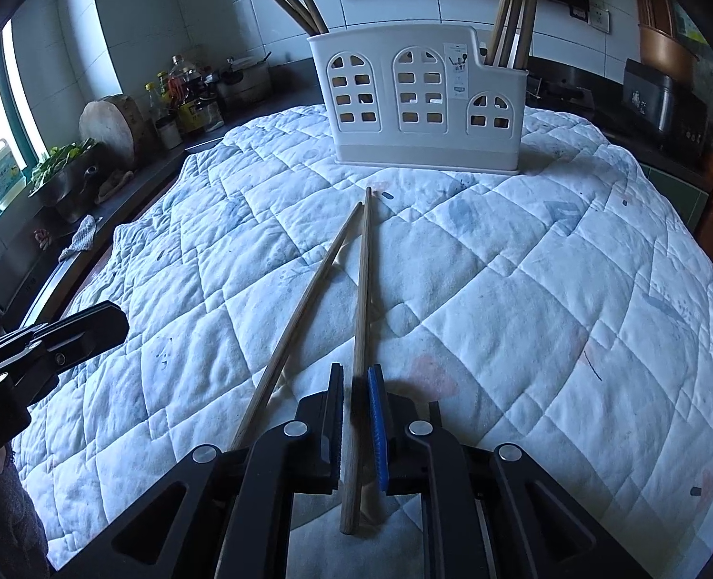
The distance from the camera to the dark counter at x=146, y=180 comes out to 54.7cm.
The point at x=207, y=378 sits 14.5cm from the camera.
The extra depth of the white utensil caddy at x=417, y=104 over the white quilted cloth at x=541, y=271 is 5.7cm.
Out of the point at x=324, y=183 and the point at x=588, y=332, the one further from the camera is the point at x=324, y=183.
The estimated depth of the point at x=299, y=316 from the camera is 16.0cm.
